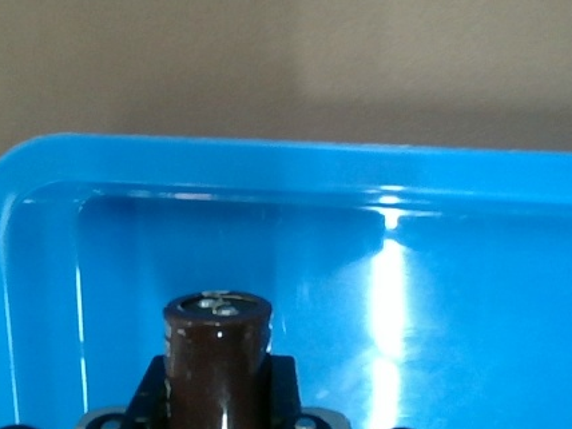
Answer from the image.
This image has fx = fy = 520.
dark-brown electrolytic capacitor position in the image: (217,397)
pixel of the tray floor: (491,324)
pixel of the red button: Not visible
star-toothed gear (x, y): Not in frame
